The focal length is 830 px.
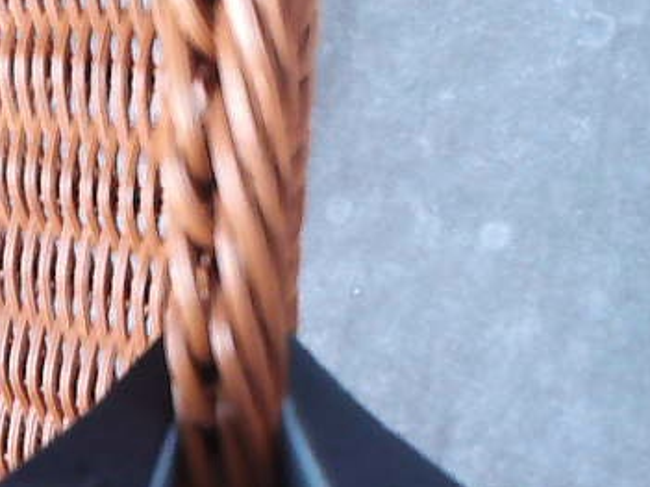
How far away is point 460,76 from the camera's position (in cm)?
32.5

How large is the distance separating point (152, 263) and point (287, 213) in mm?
92

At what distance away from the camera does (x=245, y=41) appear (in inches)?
3.53

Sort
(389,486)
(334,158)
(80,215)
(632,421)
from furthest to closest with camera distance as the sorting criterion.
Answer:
(334,158) → (632,421) → (80,215) → (389,486)

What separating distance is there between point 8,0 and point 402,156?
6.80 inches

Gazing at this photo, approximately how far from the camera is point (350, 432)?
0.311 ft

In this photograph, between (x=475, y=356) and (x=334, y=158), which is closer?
(x=475, y=356)

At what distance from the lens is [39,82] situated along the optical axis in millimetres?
192

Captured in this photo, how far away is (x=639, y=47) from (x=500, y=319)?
0.107m

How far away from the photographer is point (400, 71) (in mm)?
335

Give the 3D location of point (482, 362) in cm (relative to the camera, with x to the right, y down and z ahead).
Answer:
(5.4, 4.1, 30.3)

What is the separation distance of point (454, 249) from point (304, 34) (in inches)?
8.92

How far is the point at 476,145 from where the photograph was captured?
318 millimetres

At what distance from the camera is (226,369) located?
0.319ft

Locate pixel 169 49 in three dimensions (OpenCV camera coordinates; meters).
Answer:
(-0.018, -0.022, 0.094)

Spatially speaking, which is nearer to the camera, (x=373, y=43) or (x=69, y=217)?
(x=69, y=217)

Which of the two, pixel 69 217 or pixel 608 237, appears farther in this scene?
pixel 608 237

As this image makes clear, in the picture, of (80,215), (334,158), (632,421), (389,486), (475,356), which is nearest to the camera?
(389,486)

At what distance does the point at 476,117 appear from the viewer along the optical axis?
0.320 m

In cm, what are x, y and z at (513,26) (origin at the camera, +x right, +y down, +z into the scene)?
(7.2, -8.3, 32.1)

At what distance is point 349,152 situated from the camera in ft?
1.105

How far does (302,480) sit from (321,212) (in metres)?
0.253

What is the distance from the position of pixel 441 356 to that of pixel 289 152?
0.224 meters
